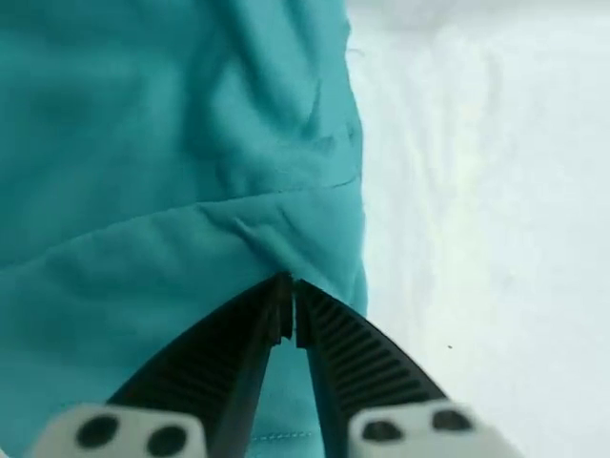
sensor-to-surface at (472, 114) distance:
120 millimeters
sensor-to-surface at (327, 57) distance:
113 millimeters
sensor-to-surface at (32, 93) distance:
111 millimeters
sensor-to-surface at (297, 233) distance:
121 millimeters
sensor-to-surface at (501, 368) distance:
140 millimeters
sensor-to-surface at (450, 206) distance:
127 millimeters
